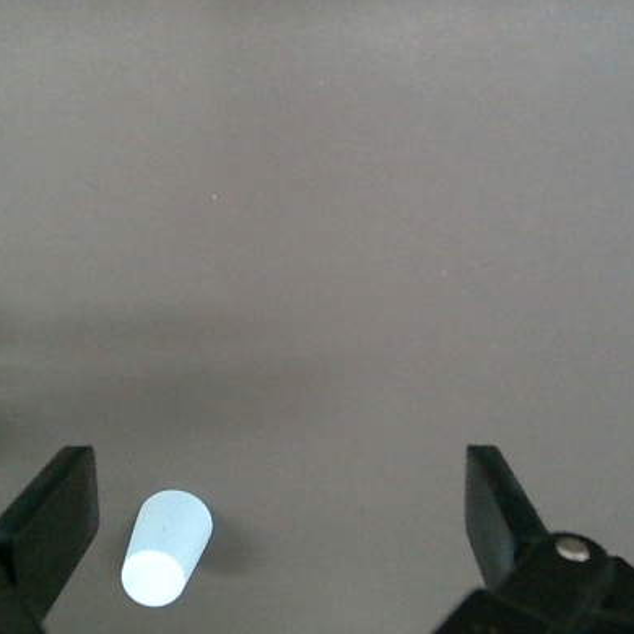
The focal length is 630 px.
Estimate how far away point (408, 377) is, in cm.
60.5
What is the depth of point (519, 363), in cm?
60.0
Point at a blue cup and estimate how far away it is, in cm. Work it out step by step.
Position in the image: (165, 548)
Opposite edges: (132, 534), (197, 563)
Span in pixels = sqrt((197 - 132)**2 + (563 - 534)**2) = 71 px
True span ~ 6.6 cm
Distance = focal length * true span / span in pixels = 630 * 6.6 / 71 = 58.6 cm
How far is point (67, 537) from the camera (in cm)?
13.4
